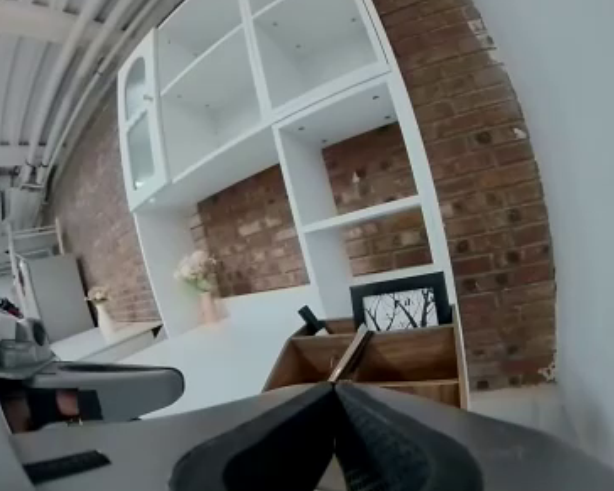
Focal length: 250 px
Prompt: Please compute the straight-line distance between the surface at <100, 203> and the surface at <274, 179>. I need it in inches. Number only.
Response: 70.1

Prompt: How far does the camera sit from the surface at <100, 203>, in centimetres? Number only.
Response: 180.2

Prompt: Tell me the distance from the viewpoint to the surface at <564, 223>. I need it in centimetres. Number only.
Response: 45.2

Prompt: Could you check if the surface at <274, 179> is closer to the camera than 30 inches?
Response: No.

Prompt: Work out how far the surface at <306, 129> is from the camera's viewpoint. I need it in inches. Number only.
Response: 23.1

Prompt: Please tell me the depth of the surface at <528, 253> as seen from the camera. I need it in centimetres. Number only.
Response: 56.7

